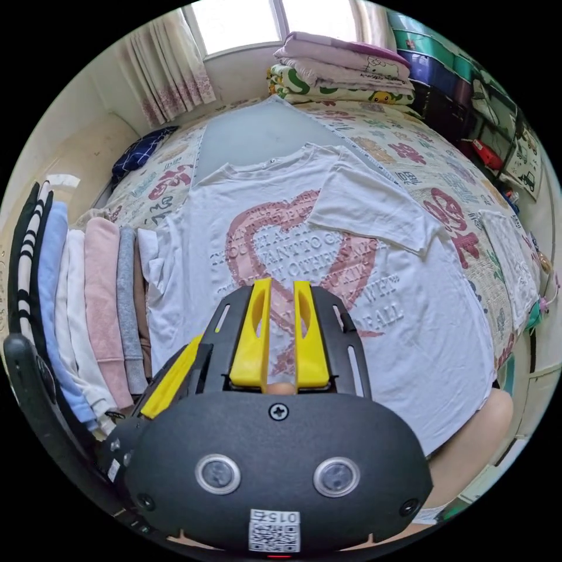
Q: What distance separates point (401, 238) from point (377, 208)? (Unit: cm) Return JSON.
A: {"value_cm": 16.3}
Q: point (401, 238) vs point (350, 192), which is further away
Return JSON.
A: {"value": "point (350, 192)"}
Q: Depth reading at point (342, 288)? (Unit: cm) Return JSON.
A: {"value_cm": 49.5}
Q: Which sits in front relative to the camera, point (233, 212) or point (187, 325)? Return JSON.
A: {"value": "point (187, 325)"}
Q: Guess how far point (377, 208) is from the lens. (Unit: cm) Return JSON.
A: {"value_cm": 56.7}
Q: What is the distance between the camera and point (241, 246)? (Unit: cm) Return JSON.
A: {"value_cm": 59.1}
